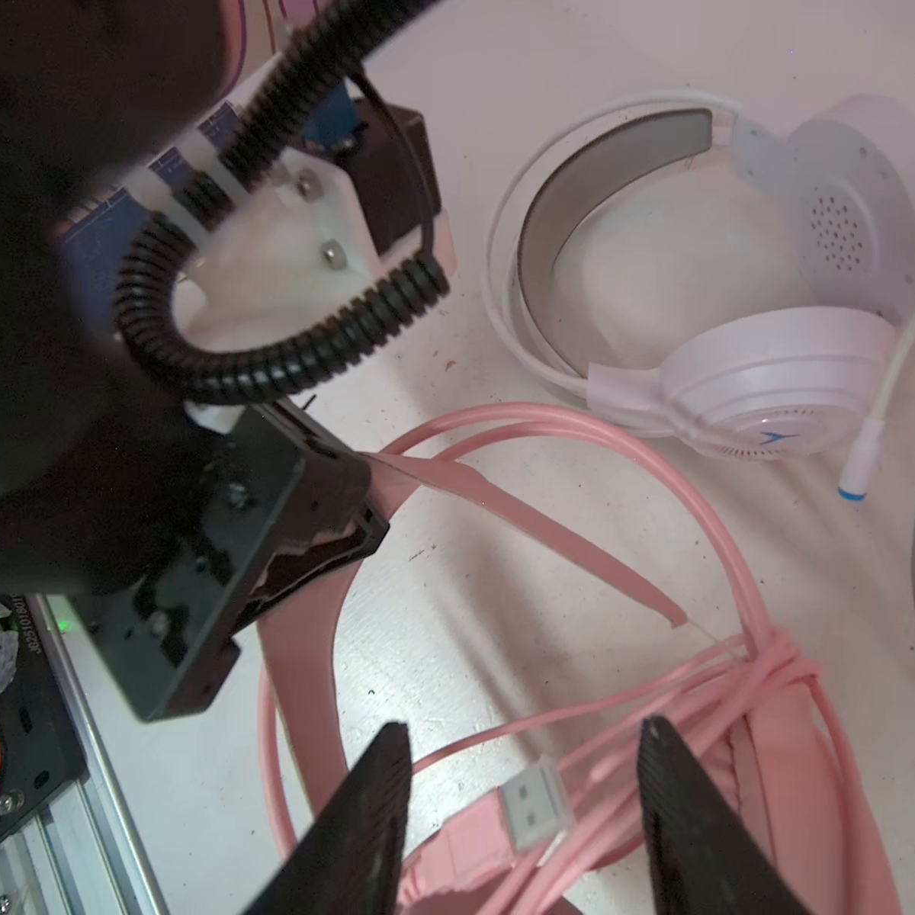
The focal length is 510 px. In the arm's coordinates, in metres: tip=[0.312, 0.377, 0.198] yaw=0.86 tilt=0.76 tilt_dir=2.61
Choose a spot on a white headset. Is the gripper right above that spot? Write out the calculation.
White headset: pixel (765, 380)
Where the gripper would land: (580, 659)
Error right in the picture ≈ 0.080 m
Error up in the picture ≈ 0.100 m
Picture right, in the arm's axes = (cos(yaw), sin(yaw)) = (cos(0.86), sin(0.86)) = (0.652, 0.758)
Picture up, in the arm's axes = (-sin(yaw), cos(yaw)) = (-0.758, 0.652)
Move = error right × picture right + error up × picture up = 0.080 × (0.652, 0.758) + 0.100 × (-0.758, 0.652) = (-0.024, 0.126) m
Target = tip + move = (0.312, 0.377) + (-0.024, 0.126) = (0.288, 0.503) m
Length of the move = √((-0.024)² + 0.126²) = 0.128 m
Lined up (within 0.02 m)? 0.128 ≥ 0.02, so no
